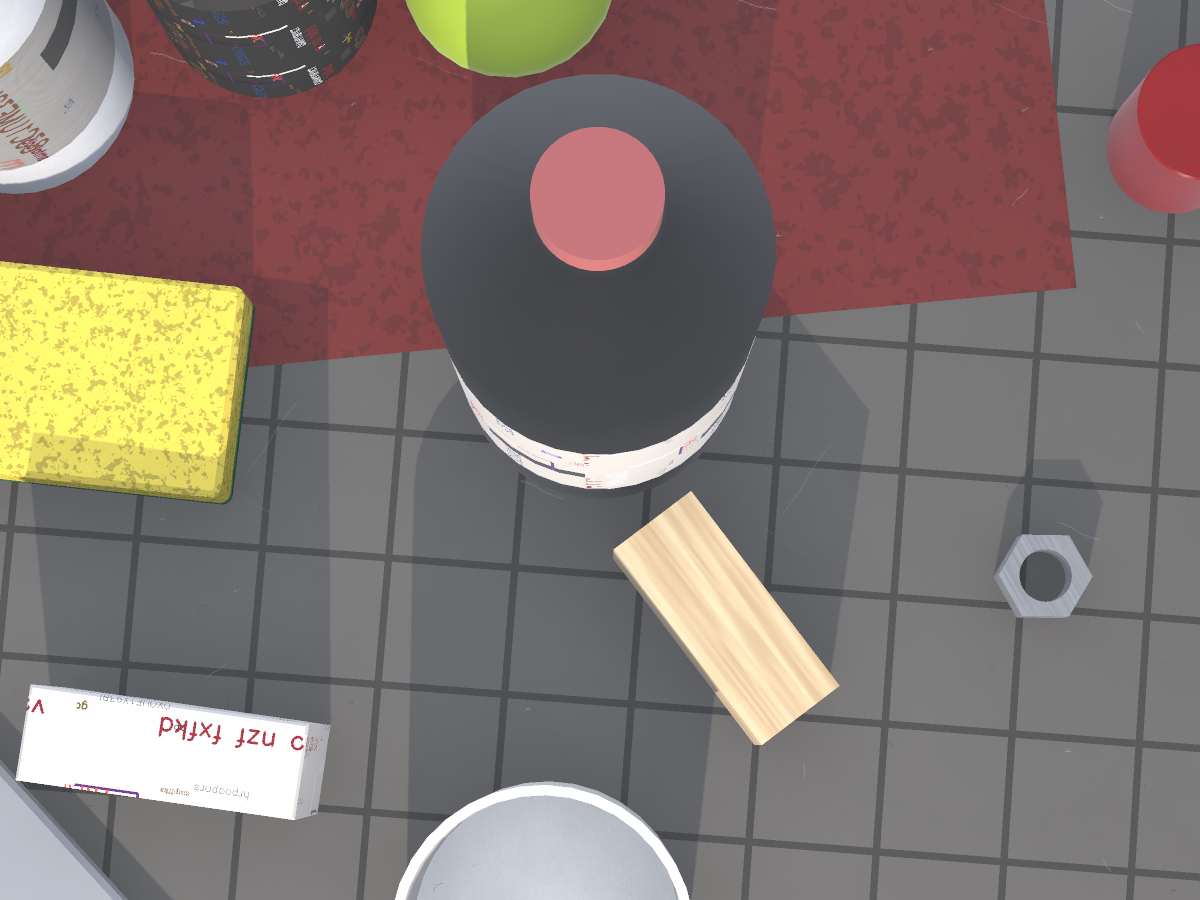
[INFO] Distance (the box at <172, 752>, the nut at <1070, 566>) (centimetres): 28.7
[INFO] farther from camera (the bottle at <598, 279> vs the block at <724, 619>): block
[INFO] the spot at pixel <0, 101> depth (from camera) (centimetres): 87.9
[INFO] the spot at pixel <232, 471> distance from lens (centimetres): 98.3
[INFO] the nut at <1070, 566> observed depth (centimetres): 97.6
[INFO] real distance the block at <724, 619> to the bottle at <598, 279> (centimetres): 25.3
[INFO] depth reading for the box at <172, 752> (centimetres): 91.2
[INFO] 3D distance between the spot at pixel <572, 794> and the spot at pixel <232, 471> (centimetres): 16.3
